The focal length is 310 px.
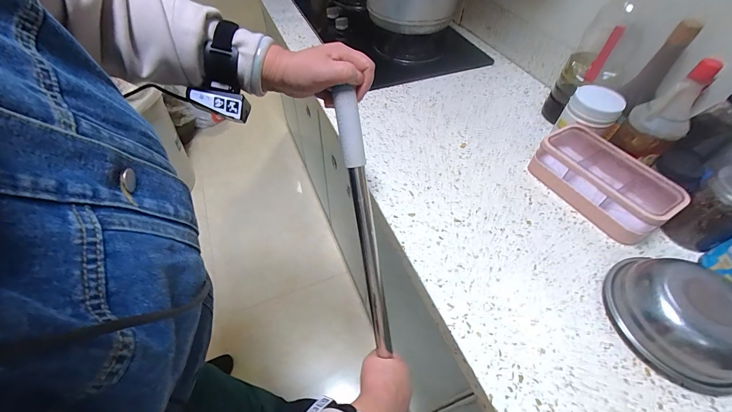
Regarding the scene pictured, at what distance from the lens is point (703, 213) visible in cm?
49.2

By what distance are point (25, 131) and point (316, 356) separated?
3.847ft

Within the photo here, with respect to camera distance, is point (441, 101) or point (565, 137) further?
point (441, 101)

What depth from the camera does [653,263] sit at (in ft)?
1.48

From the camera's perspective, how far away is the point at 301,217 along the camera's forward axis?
156.9 centimetres

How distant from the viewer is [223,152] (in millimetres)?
1821

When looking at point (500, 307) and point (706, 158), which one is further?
point (706, 158)

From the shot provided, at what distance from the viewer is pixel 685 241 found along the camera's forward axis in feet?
1.74

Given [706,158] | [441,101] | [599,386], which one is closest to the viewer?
[599,386]

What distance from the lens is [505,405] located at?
0.38 m

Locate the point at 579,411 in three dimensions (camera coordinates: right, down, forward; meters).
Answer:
(0.258, 0.249, 0.378)

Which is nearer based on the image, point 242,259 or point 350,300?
point 350,300

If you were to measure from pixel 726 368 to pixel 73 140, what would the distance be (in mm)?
681

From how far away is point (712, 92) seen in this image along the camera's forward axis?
52.8 cm

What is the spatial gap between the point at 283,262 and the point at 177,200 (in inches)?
48.74

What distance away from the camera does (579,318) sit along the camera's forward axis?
1.465ft

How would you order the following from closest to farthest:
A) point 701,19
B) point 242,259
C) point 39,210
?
1. point 39,210
2. point 701,19
3. point 242,259

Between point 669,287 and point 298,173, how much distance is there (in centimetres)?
152.5

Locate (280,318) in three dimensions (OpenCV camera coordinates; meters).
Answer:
(-0.343, 0.454, 1.259)

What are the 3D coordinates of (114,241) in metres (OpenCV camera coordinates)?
(-0.148, 0.021, 0.185)

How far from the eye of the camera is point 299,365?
114.6cm

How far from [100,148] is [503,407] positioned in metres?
0.47

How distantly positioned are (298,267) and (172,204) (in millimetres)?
1214
